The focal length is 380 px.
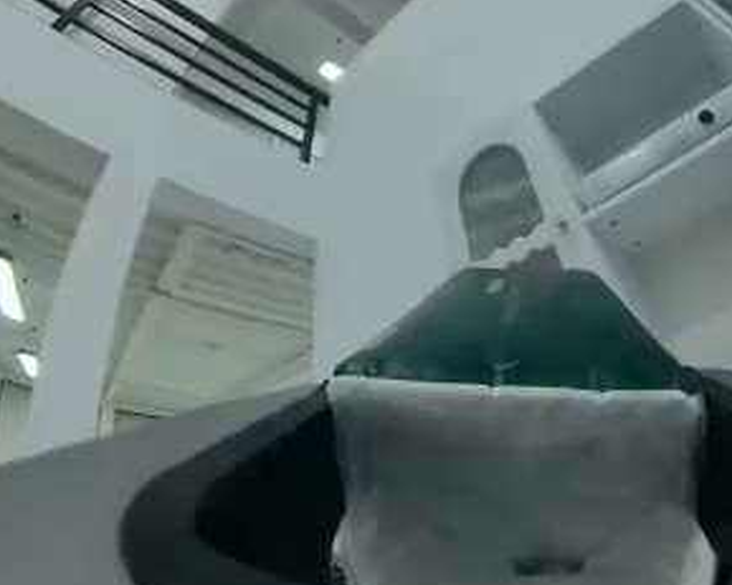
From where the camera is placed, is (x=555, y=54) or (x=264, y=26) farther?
(x=264, y=26)

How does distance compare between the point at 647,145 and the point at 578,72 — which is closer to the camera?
the point at 647,145

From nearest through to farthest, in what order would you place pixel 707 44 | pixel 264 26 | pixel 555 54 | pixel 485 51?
pixel 707 44 < pixel 555 54 < pixel 485 51 < pixel 264 26

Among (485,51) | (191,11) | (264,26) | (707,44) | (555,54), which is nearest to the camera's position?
(707,44)

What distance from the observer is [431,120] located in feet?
4.350

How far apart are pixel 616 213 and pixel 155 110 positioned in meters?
1.826

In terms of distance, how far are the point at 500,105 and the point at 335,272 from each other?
0.934 m

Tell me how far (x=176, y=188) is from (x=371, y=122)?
0.925 m

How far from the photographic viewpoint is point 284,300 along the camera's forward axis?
278.7cm

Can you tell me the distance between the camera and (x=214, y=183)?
1692mm

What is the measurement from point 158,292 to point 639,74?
2930mm

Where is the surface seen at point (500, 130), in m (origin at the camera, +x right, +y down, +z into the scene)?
(0.262, -0.325, 0.694)

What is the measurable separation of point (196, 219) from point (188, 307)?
4.016 ft

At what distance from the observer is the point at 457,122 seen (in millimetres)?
1193

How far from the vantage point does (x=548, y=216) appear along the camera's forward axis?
1.835 ft

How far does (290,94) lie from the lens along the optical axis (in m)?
2.378

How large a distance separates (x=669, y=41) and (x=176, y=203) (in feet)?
6.377

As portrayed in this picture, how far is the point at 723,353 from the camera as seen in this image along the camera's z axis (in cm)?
48.7

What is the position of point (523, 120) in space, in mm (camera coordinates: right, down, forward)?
(296, -333, 650)

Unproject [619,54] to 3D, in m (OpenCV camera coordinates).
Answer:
(0.458, -0.439, 0.510)

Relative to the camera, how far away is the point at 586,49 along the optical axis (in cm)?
79.3

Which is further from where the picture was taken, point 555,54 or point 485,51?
point 485,51

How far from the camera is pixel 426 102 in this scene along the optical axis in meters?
1.392
